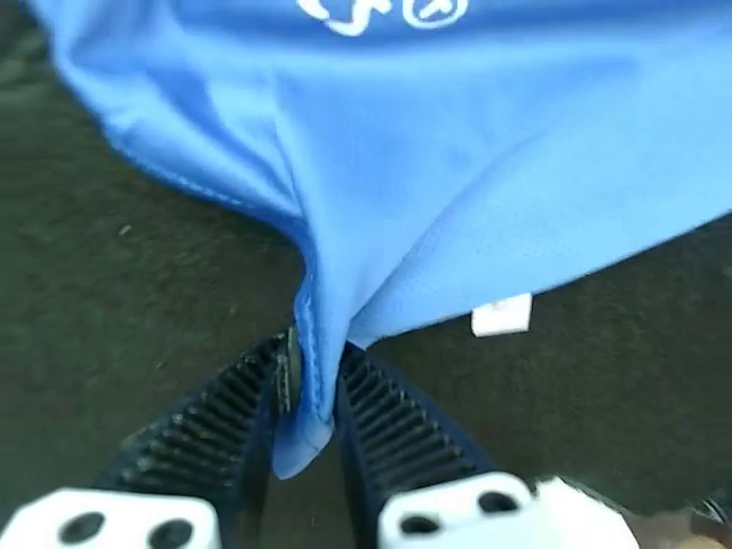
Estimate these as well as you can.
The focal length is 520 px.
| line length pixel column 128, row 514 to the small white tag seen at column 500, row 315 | 13 centimeters |
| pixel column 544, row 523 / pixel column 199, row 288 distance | 13 centimeters |
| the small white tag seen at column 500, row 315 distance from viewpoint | 17 centimeters |
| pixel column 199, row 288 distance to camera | 17 centimeters |
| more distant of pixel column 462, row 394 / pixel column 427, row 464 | Pixel column 462, row 394 |
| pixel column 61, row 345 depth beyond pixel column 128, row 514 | 11 centimeters |
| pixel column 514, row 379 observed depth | 18 centimeters |
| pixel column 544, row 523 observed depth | 7 centimeters |
